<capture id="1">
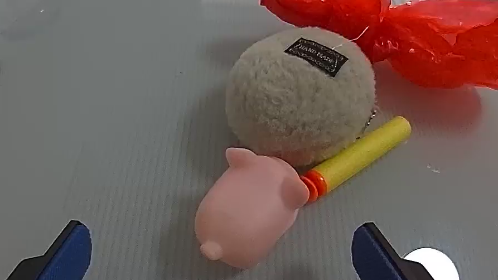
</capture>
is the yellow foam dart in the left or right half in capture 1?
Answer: right
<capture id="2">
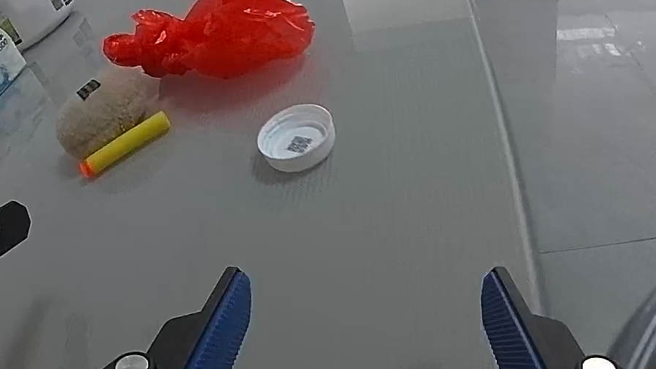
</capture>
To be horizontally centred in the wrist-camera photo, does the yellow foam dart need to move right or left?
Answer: right
